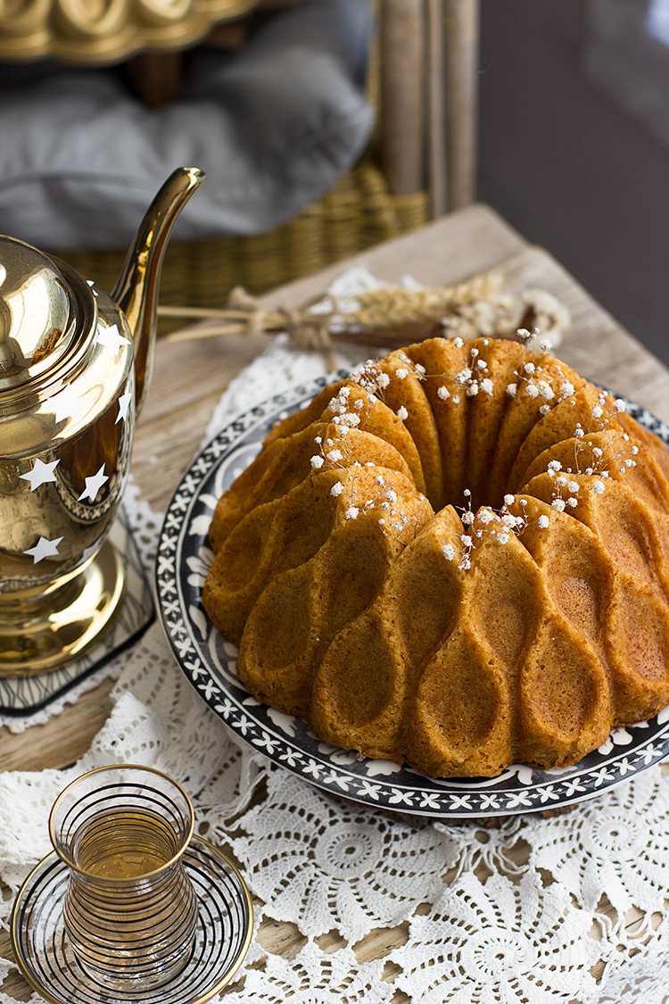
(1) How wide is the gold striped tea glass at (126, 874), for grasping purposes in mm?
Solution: 45 mm.
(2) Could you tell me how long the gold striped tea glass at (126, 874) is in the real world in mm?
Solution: 88 mm.
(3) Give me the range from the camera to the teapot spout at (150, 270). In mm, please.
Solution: 684 mm.
